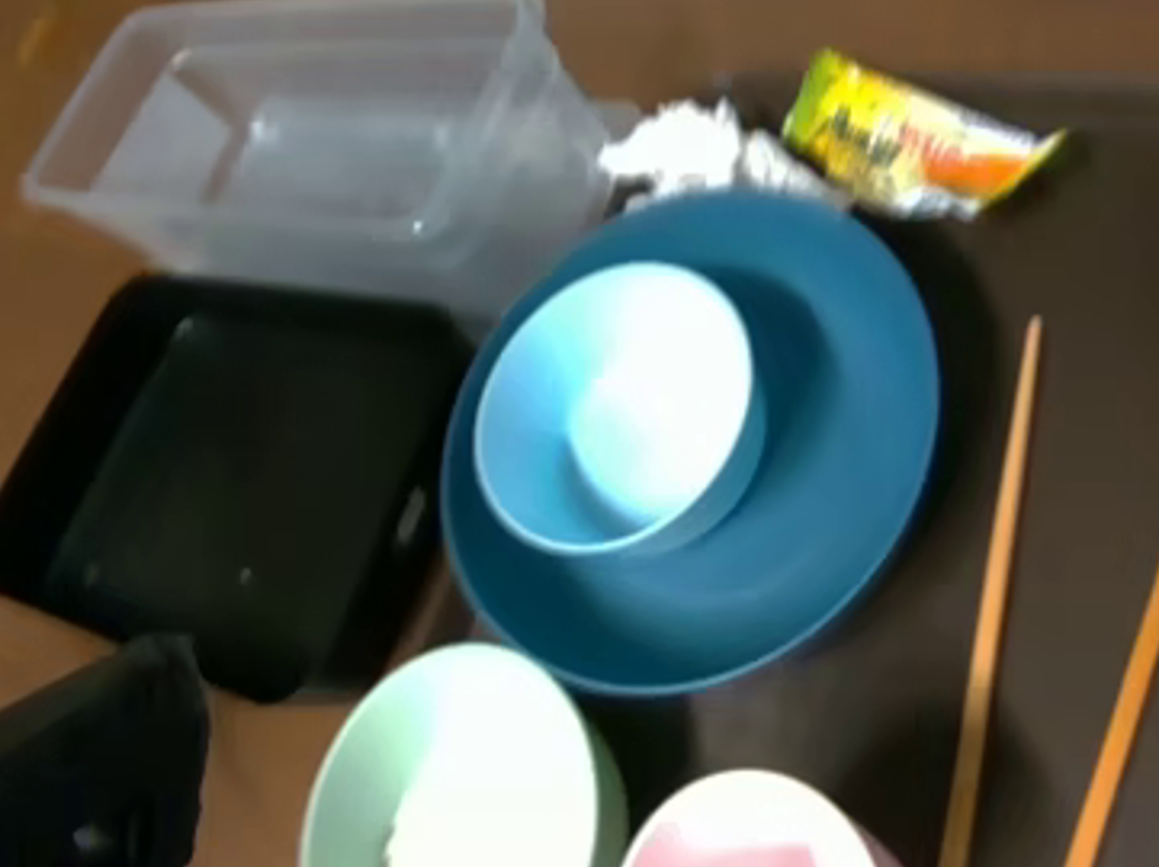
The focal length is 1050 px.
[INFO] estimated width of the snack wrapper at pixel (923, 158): 2.1 in
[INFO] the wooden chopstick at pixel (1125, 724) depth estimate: 12.7 in
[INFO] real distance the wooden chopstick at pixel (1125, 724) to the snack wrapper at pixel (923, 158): 9.1 in
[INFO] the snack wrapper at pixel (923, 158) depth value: 17.3 in
